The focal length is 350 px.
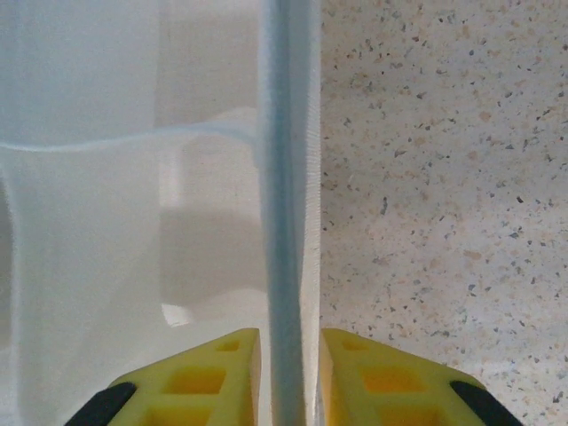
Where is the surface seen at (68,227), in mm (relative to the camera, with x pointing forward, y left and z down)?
(168, 106, 5)

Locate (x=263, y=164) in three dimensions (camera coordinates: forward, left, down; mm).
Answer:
(157, 10, -23)

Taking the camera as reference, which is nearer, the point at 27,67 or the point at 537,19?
the point at 537,19

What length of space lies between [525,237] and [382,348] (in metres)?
0.115

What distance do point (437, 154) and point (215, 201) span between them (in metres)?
0.101

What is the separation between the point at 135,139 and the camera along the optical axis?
0.528ft

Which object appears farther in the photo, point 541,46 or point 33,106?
point 33,106

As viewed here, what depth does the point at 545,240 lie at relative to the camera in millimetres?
152

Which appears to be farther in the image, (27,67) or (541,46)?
(27,67)

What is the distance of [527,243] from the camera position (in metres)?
0.152

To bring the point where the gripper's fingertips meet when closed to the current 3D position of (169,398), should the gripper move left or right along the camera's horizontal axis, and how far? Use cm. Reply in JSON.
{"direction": "left", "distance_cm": 2.1}

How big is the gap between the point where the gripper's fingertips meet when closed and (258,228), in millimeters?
73

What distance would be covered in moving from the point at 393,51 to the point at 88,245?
0.167 m

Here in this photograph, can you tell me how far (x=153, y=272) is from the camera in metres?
0.165

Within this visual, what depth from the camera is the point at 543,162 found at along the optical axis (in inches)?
5.83

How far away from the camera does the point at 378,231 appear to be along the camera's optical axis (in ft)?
0.518

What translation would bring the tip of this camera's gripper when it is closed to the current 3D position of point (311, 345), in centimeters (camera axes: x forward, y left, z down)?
(6.9, -1.1, 2.6)

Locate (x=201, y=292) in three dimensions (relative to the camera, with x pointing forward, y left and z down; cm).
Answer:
(16.4, 3.9, 3.6)

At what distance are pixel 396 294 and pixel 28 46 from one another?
20.8 centimetres

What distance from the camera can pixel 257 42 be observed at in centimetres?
15.3

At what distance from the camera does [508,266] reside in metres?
0.154

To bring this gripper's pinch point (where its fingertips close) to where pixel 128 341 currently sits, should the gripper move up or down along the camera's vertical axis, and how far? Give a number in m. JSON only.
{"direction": "down", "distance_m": 0.027}

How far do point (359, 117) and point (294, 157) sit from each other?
0.111 ft

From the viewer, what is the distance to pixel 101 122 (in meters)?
0.162
